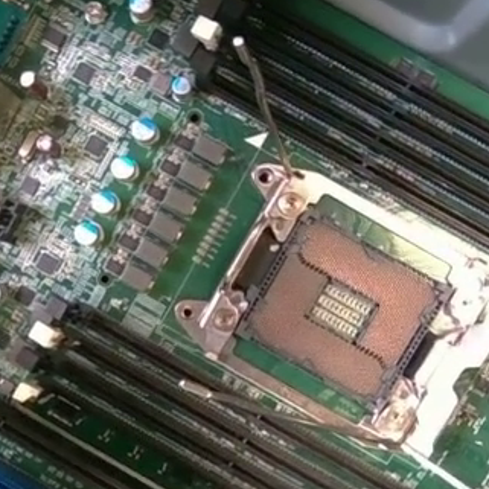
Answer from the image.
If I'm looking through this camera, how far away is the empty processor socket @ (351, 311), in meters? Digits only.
0.216
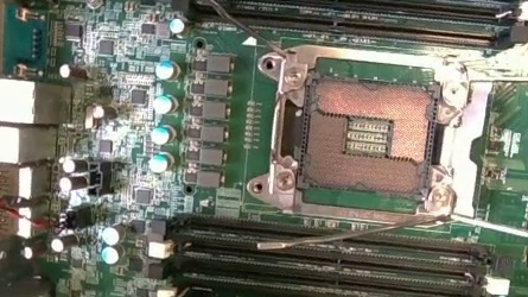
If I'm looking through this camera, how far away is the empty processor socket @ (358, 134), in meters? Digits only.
0.212
